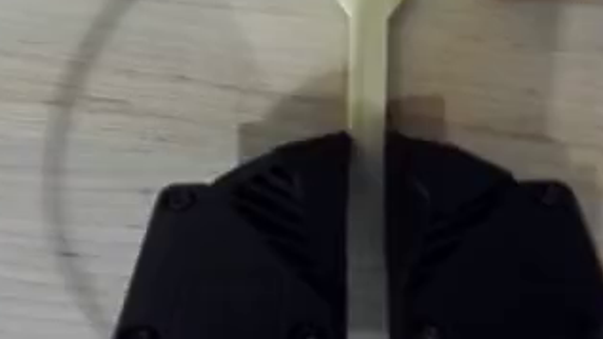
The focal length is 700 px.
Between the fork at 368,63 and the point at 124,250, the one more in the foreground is the fork at 368,63.
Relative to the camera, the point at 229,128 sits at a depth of twenty-one centimetres.
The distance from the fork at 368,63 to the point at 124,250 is ten centimetres.
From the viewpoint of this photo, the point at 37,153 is twenty-two centimetres away.
